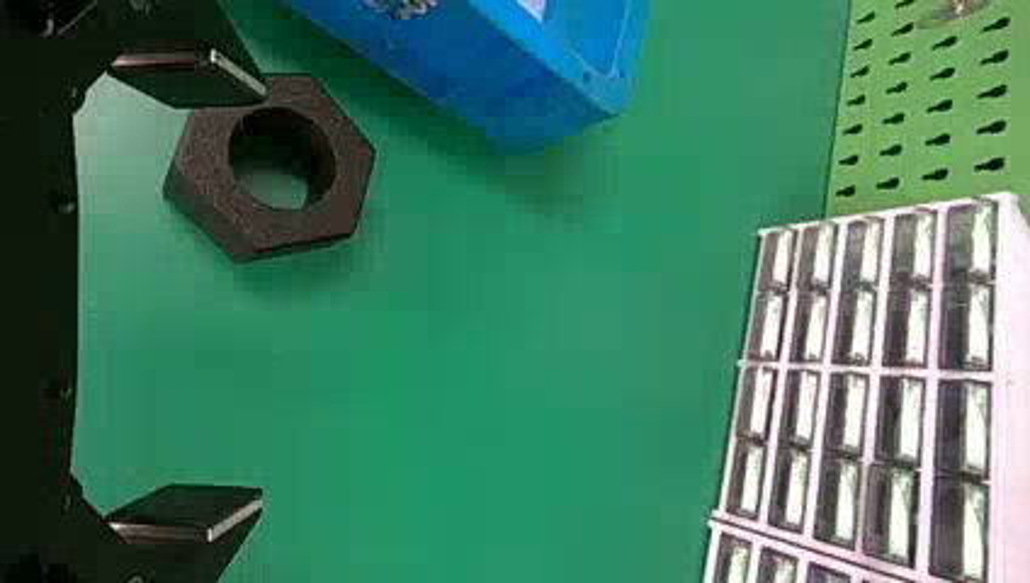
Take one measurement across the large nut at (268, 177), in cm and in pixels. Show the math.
Real size ≈ 8.7 cm
Edges: (212, 234), (336, 110)
Size in the image = √((336 - 212)² + (234 - 110)²) = 175 px
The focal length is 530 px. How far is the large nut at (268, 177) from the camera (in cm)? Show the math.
Depth = focal length · real size / size in the image = 530 · 8.7 / 175 = 26.3 cm
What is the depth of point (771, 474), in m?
0.501
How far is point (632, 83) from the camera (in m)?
0.495
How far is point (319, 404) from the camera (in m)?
0.310
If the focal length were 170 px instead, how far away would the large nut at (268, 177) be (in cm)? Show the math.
Depth = focal length · real size / size in the image = 170 · 8.7 / 175 = 8.5 cm
